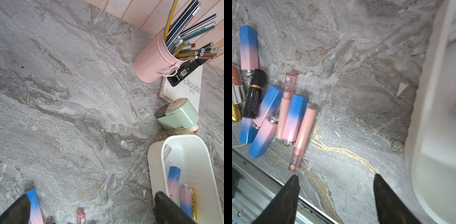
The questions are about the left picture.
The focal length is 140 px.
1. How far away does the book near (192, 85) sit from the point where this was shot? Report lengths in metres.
0.527 metres
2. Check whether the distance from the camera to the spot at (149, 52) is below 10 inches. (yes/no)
no
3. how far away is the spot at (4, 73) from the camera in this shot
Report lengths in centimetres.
27.5 centimetres
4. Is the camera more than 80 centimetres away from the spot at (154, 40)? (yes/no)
no
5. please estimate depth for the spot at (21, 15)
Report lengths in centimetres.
32.3 centimetres
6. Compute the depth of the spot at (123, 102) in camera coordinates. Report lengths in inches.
15.8 inches
